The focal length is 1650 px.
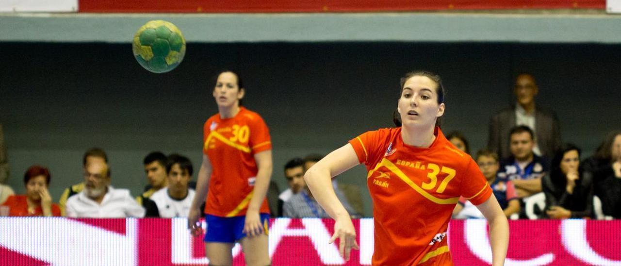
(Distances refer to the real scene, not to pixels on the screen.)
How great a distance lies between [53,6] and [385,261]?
10.7m

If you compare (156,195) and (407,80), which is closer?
(407,80)

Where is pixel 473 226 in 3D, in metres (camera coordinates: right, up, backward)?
(1.38, -0.79, -13.96)

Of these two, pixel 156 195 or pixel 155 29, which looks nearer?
pixel 155 29

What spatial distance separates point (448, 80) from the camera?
1967 cm

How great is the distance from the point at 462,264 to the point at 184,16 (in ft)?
16.3

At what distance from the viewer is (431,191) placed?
7.62m

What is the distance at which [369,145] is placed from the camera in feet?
25.3

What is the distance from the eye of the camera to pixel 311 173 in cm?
720

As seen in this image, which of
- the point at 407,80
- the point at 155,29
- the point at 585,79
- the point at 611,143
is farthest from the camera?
the point at 585,79

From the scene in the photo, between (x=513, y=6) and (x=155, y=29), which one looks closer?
(x=155, y=29)

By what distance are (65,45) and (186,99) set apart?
1.63 meters

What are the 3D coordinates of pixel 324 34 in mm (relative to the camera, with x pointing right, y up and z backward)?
(151, 1035, -17375)

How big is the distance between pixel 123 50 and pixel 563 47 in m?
5.30

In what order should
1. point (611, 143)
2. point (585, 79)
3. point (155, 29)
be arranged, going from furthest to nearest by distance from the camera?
point (585, 79) → point (611, 143) → point (155, 29)

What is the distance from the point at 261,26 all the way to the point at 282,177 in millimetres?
2664

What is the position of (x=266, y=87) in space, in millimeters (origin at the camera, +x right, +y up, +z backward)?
(-540, 557, -20047)

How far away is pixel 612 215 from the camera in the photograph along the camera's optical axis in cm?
1486

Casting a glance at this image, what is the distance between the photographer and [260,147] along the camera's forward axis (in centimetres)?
1220

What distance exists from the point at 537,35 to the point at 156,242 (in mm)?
5198

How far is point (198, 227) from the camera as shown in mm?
12766

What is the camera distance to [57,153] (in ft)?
65.9

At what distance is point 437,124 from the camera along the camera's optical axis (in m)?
8.19
